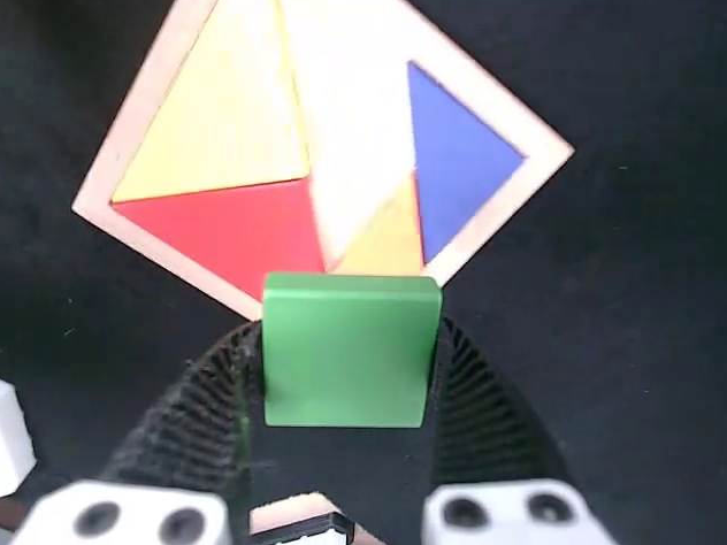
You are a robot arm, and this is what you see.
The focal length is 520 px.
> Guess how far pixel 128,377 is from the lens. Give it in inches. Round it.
9 inches
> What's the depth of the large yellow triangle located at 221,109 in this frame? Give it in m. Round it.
0.16 meters
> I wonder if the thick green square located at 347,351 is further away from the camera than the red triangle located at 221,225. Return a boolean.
false
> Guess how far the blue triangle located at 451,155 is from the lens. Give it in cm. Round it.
17 centimeters
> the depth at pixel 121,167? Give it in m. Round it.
0.17 meters
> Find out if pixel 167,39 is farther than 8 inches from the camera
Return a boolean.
false
